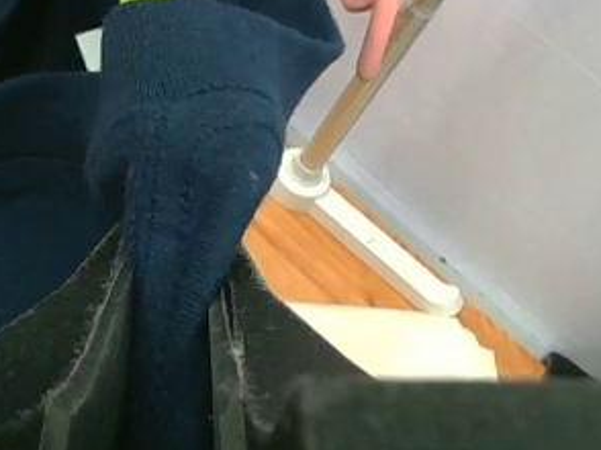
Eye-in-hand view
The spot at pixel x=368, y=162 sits 32.6 inches from the camera.
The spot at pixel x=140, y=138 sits 4.6 inches from the camera.
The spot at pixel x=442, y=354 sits 28.3 inches from the camera.
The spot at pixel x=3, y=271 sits 7.0 inches from the camera.
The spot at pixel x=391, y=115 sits 30.9 inches from the camera.
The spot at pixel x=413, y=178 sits 31.9 inches from the camera.
